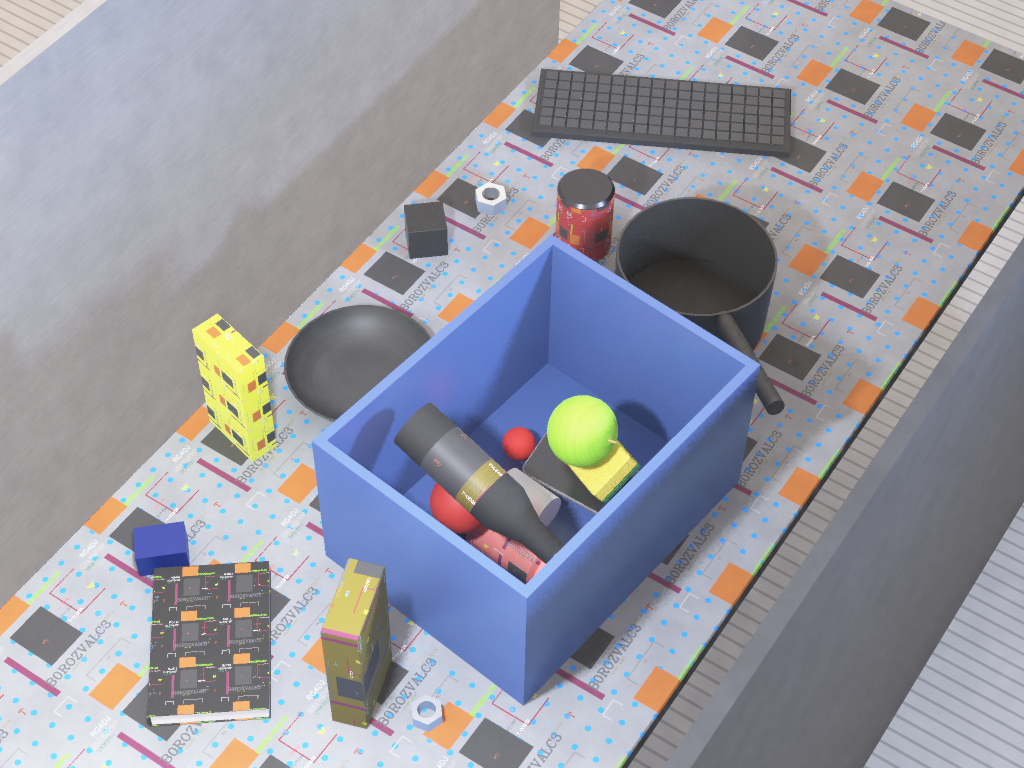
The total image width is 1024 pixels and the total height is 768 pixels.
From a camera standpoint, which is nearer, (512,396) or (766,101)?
(512,396)

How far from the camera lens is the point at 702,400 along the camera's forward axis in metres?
2.131

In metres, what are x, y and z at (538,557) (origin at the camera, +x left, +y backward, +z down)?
(-0.028, -1.977, 0.186)

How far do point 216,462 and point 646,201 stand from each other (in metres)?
0.696

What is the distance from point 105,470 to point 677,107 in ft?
3.135

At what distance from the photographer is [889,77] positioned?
2.655m

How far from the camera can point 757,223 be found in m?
2.312

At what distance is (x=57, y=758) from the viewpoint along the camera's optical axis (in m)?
1.966

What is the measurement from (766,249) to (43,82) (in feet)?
2.945

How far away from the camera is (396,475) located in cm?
214.0

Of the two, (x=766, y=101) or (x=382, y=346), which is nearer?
(x=382, y=346)

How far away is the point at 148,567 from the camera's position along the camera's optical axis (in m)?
2.100

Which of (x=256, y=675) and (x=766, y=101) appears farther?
(x=766, y=101)

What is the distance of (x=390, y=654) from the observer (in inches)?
80.08

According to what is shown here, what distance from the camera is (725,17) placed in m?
2.734

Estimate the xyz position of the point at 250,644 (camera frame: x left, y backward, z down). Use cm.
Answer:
(28.9, -203.1, 28.7)

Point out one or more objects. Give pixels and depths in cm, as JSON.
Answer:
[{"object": "bowl", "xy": [348, 355], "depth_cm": 231.4}, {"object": "book", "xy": [210, 644], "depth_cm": 203.0}]

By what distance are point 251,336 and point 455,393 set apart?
2.376ft
